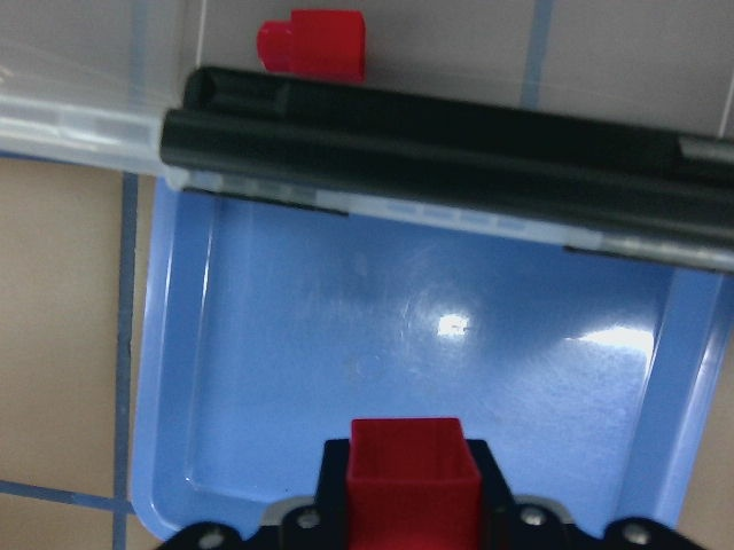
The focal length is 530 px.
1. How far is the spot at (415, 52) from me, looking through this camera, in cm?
30.8 cm
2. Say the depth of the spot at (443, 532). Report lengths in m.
0.128 m
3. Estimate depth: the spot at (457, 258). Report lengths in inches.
12.9 in
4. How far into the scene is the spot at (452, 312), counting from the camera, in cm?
33.2 cm
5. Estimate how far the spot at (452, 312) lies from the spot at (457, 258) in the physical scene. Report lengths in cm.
3.4 cm
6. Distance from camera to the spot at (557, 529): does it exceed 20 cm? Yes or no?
no
